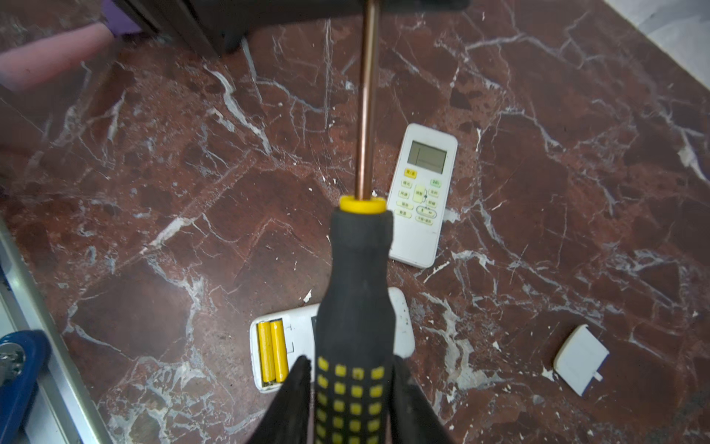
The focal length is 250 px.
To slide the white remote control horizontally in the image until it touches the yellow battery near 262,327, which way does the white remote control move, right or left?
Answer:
Left.
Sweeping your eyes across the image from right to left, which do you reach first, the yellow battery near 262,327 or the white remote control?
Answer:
The white remote control.
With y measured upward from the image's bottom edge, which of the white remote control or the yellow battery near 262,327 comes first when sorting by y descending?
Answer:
The white remote control.
